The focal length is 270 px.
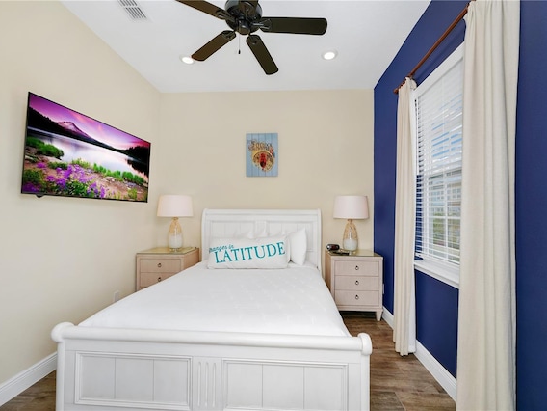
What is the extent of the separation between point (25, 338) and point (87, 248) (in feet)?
2.45

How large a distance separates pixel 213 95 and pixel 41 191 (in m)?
2.29

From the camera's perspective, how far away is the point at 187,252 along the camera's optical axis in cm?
310

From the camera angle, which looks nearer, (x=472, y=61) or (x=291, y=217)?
(x=472, y=61)

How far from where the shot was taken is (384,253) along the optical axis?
3.02m

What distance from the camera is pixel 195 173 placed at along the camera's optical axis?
353 centimetres

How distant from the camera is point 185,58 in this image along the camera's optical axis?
109 inches

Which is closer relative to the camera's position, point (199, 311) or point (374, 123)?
point (199, 311)

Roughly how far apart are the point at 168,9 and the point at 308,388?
274 cm

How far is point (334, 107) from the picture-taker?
3397mm

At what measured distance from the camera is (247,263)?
269 centimetres

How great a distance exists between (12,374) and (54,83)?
79.7 inches

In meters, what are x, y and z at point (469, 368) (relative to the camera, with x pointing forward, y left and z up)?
(1.32, -0.99, -0.82)

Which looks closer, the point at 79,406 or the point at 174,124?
the point at 79,406

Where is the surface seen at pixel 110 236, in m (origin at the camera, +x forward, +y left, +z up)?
(2.67, 1.61, -0.31)

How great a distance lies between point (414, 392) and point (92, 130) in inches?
124

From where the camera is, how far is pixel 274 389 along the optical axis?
51.0 inches

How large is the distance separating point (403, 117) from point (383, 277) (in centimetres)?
177

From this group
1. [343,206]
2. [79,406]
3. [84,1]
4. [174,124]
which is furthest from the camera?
[174,124]

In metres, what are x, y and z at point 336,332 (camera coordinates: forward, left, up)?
(1.34, -0.32, -0.64)

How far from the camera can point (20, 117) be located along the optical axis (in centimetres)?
180

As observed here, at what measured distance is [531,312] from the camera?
1171 millimetres

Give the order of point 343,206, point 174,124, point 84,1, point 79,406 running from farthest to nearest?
point 174,124 > point 343,206 > point 84,1 > point 79,406
